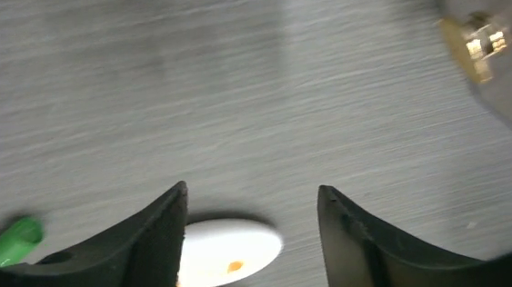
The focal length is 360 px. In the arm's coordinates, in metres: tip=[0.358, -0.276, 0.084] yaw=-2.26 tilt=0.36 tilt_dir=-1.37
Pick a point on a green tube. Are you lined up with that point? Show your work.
Green tube: at (19, 240)
Spot straight below the gripper: (229, 110)
Offset right in the picture ≈ -0.128 m
Offset up in the picture ≈ -0.064 m
Picture right, in the arm's axes = (cos(yaw), sin(yaw)) = (cos(-2.26), sin(-2.26)) = (-0.636, -0.772)
Picture up, in the arm's axes = (-sin(yaw), cos(yaw)) = (0.772, -0.636)
Move = offset right × picture right + offset up × picture up = -0.128 × (-0.636, -0.772) + (-0.064) × (0.772, -0.636) = (0.032, 0.140) m
Goal = tip + move = (0.358, -0.276) + (0.032, 0.140) = (0.390, -0.136) m
Distance to move = √(0.032² + 0.140²) = 0.144 m
Lined up (within 0.02 m)? 0.144 ≥ 0.02, so no
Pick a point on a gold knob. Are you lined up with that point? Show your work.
Gold knob: at (474, 40)
Spot straight below the gripper: (229, 110)
Offset right in the picture ≈ 0.105 m
Offset up in the picture ≈ 0.049 m
Picture right, in the arm's axes = (cos(yaw), sin(yaw)) = (cos(-2.26), sin(-2.26)) = (-0.636, -0.772)
Picture up, in the arm's axes = (-sin(yaw), cos(yaw)) = (0.772, -0.636)
Move = offset right × picture right + offset up × picture up = 0.105 × (-0.636, -0.772) + 0.049 × (0.772, -0.636) = (-0.029, -0.112) m
Goal = tip + move = (0.358, -0.276) + (-0.029, -0.112) = (0.329, -0.388) m
Distance to move = √((-0.029)² + (-0.112)²) = 0.116 m
Lined up (within 0.02 m)? 0.116 ≥ 0.02, so no
